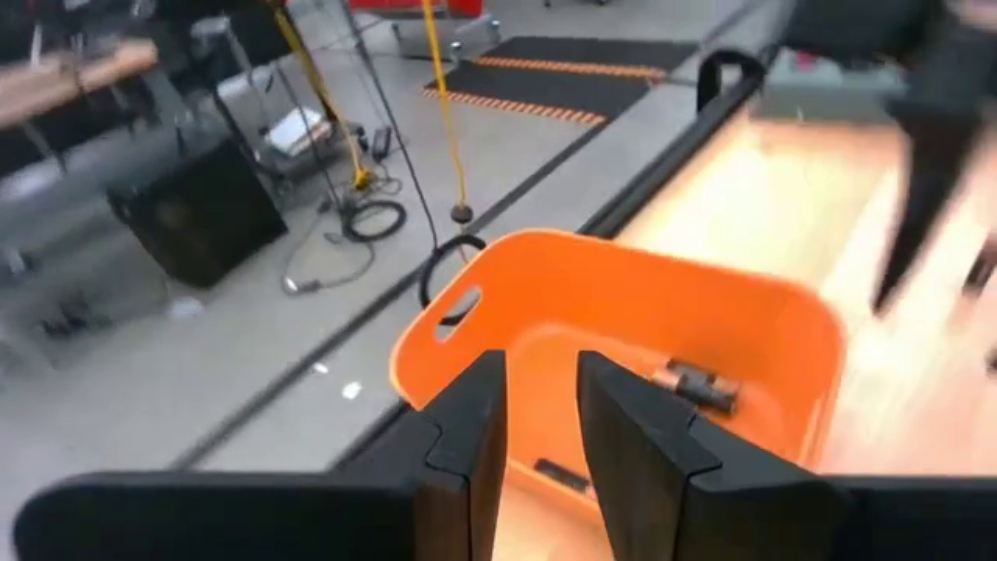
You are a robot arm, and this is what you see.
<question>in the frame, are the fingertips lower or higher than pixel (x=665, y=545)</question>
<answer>higher</answer>
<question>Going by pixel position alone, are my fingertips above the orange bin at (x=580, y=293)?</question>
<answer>no</answer>
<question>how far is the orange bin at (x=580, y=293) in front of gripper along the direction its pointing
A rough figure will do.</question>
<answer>22 centimeters</answer>
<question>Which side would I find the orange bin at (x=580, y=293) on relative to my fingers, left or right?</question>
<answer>right</answer>
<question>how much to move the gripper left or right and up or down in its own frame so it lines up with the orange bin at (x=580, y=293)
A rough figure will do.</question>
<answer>right: 4 centimeters, then down: 7 centimeters</answer>
